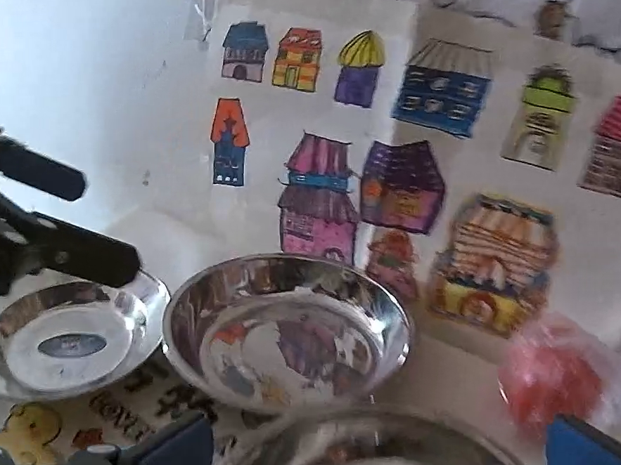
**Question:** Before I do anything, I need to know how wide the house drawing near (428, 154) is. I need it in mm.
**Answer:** 64 millimetres

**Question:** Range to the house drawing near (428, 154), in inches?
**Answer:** 13.6 inches

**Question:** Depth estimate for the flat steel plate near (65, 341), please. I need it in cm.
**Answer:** 32.3 centimetres

